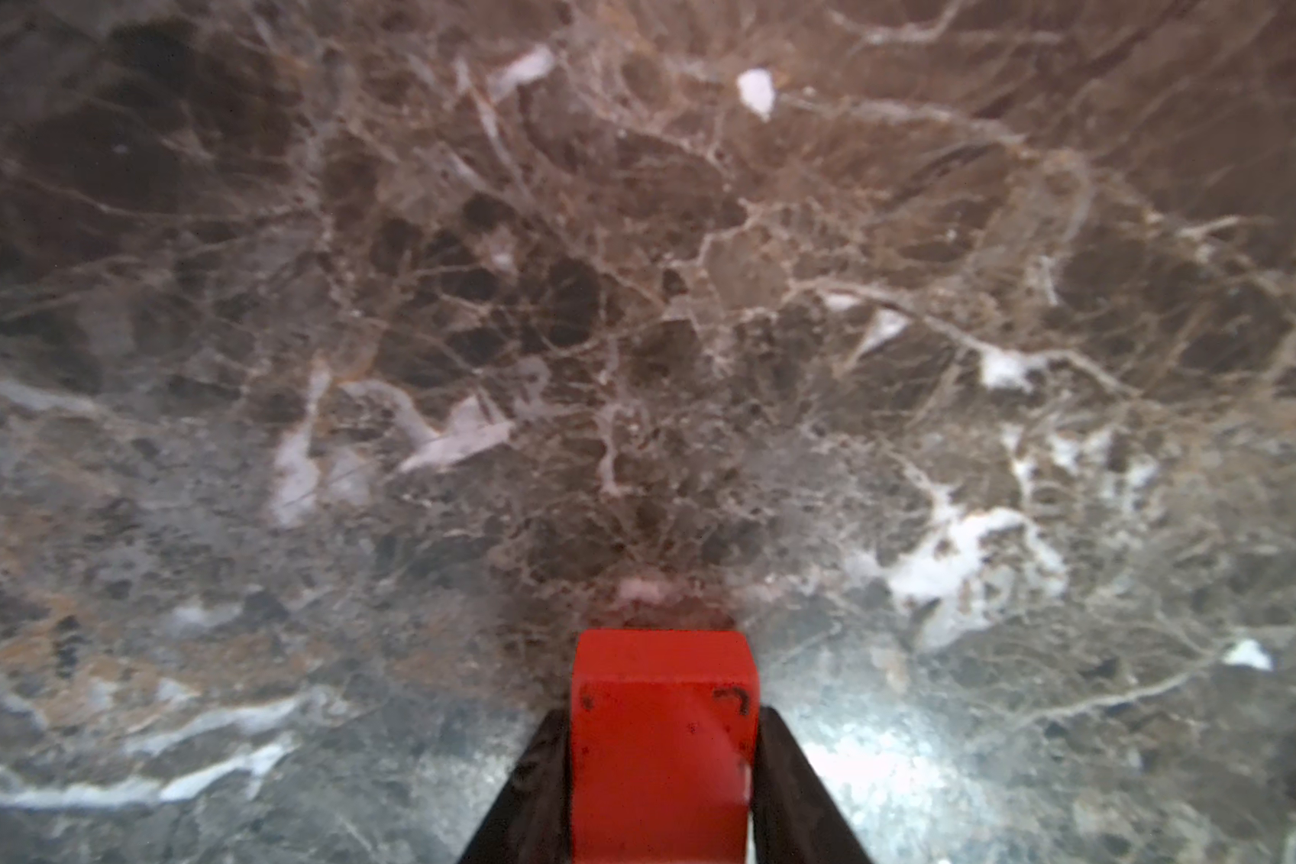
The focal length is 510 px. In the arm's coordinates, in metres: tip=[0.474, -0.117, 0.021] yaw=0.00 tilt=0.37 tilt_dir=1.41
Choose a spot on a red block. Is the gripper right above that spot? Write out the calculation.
Red block: at (662, 754)
Going straight down, the gripper lands at: (661, 735)
Gap right in the image ~ 0.000 m
Gap up in the image ~ 0.005 m, ignoring height (the point only appears below the landing spot because of the viewpoint)
Image right, in the arm's axes = (cos(yaw), sin(yaw)) = (cos(0.00), sin(0.00)) = (1.000, 0.000)
Image up, in the arm's axes = (-sin(yaw), cos(yaw)) = (0.000, 1.000)
Move = gap right * image right + gap up * image up = 0.000 * (1.000, 0.000) + 0.005 * (0.000, 1.000) = (0.000, 0.005) m
Goal = tip + move = (0.474, -0.117) + (0.000, 0.005) = (0.474, -0.112) m
Length of the move = sqrt(0.000**2 + 0.005**2) = 0.005 m
Lined up (within 0.02 m)? 0.005 < 0.02, so yes
